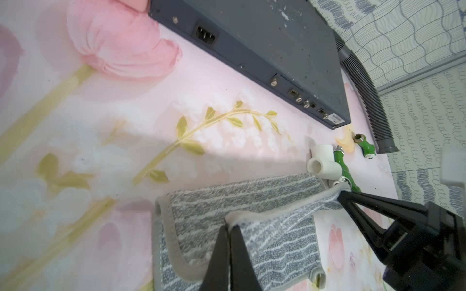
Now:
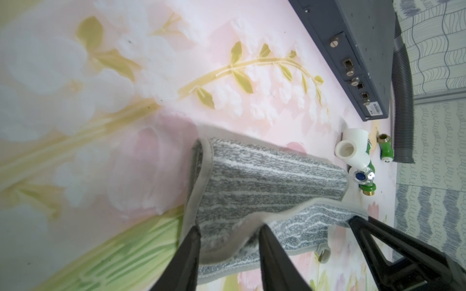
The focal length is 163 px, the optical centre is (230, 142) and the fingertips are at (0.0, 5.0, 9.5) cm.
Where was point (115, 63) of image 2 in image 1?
[71, 181]
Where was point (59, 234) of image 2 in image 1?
out of view
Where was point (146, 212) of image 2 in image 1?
out of view
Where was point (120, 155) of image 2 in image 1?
[85, 256]
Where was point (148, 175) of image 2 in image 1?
[113, 264]
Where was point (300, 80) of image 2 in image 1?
[252, 122]
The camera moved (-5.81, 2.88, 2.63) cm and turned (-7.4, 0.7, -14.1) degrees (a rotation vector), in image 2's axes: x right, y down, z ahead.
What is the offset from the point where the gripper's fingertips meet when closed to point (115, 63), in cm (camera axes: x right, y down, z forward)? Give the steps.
Match in image 1: (71, 181)
Lens distortion: small, but non-square pixels can throw off triangulation
Depth by eye ≈ 10.7 cm
Right of the camera ≈ -7.5 cm
Down from the camera ≈ -4.8 cm
Offset = (right, down, depth) - fingertips = (-7.5, -4.8, 10.7) - (0.0, 5.0, 9.5) = (-7.5, -9.8, 1.2) cm
Between the fingers? no
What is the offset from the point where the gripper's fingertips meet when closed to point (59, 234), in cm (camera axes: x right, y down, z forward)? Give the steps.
Match in image 1: out of view, so can't triangulate
Depth by eye ≈ 9.0 cm
Right of the camera ≈ -9.5 cm
Down from the camera ≈ 4.8 cm
Offset = (right, down, depth) - fingertips = (-9.5, 4.8, 9.0) - (0.0, 5.0, 9.5) = (-9.5, -0.2, -0.5) cm
Between the fingers? no
